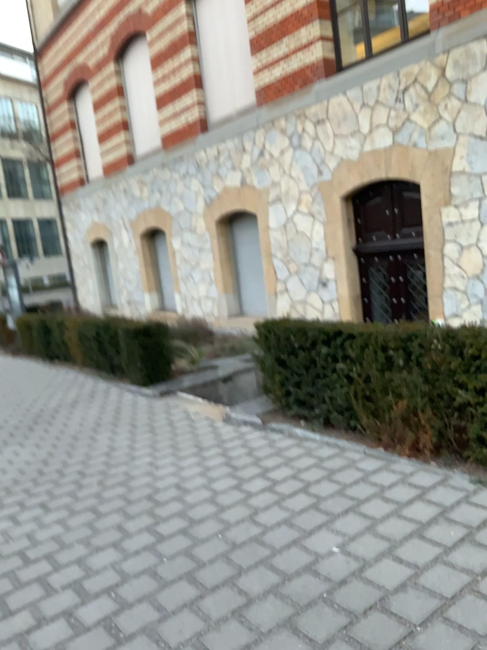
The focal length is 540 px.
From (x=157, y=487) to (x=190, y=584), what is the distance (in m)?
1.14

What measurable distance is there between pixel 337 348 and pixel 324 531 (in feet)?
5.15

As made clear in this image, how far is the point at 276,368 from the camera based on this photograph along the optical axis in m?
4.57

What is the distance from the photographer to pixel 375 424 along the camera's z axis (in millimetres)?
3740

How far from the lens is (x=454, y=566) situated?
225 cm

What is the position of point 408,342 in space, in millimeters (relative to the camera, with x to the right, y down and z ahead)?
(1052, 158, 3447)

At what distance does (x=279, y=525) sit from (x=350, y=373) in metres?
1.43

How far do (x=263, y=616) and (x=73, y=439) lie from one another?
9.53 ft

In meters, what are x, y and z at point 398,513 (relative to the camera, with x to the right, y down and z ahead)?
(0.77, 0.96, 2.69)

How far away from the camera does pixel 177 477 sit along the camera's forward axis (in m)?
3.60

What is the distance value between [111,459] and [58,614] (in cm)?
172

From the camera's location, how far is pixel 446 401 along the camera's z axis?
3.28m

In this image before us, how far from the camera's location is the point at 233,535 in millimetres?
2760

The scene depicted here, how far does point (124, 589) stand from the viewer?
2.49 m

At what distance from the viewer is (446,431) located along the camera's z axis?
10.8 feet

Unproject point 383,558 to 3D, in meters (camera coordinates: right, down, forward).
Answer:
(0.61, 1.04, 2.36)

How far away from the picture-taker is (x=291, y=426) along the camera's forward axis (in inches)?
172
